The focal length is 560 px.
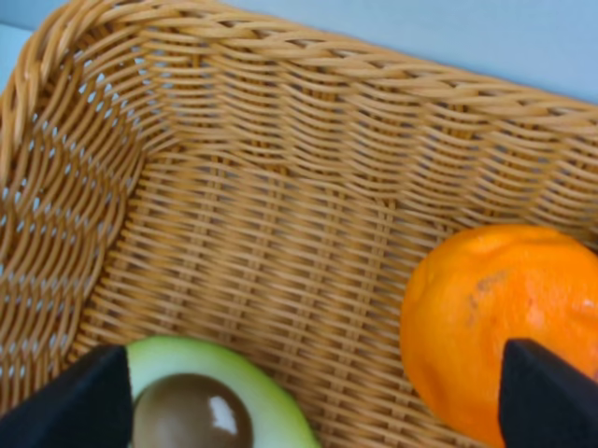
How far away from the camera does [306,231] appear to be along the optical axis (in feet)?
0.851

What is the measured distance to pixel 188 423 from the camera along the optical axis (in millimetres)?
193

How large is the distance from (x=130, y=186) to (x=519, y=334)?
0.179 meters

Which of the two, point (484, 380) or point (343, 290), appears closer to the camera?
point (484, 380)

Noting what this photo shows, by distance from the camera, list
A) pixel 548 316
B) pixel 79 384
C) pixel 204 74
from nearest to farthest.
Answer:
pixel 79 384
pixel 548 316
pixel 204 74

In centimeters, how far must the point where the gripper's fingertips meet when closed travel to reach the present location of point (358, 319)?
13.4

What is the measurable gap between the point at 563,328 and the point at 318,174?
0.402 feet

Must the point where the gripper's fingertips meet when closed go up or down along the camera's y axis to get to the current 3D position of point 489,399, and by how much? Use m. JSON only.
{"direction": "down", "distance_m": 0.026}

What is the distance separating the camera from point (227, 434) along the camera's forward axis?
0.635ft

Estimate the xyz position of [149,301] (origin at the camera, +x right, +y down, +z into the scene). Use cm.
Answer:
(-6.6, 3.3, 25.2)

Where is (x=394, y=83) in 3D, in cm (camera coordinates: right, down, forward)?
(3.5, -5.3, 20.5)

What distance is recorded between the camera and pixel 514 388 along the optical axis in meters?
0.111

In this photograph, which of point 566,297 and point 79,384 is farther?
point 566,297

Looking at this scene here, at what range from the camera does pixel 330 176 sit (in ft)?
0.858

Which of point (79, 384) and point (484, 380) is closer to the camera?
point (79, 384)

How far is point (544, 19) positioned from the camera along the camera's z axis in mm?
207

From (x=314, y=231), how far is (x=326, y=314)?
0.038 metres

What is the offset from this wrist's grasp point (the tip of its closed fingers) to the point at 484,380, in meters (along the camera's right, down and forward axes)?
(0.058, 0.020, 0.070)

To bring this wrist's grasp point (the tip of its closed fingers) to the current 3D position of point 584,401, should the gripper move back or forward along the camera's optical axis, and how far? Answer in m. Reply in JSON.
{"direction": "back", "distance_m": 0.030}

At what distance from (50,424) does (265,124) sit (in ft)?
0.581

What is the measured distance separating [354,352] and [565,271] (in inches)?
3.71

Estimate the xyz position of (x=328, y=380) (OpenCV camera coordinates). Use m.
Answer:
(0.013, 0.066, 0.245)

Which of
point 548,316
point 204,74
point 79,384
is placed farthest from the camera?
point 204,74

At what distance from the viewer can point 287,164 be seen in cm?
26.1

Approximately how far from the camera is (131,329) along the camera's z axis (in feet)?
0.818

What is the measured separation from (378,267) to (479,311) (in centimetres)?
6.8

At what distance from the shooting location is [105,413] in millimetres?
105
